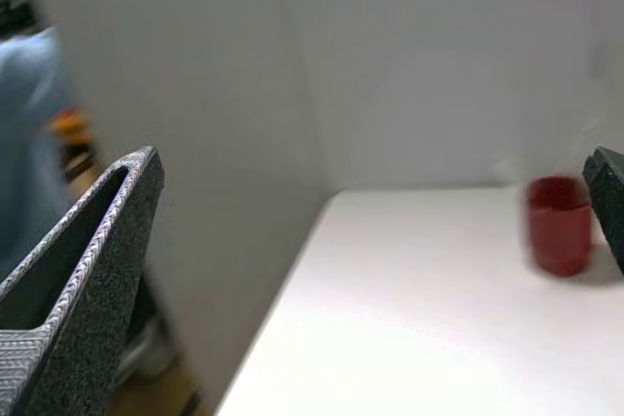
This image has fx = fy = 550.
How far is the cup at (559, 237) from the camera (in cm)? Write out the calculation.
True span ≈ 11.2 cm
Endpoints: (557, 176), (561, 277)
Span in the image = √((561 − 557)² + (277 − 176)²) = 101 px
Distance from the camera = focal length × true span ÷ span in the image = 550 × 11.2 ÷ 101 = 61.0 cm
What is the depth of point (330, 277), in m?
0.688
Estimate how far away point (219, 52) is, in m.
0.828
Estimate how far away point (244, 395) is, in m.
0.546
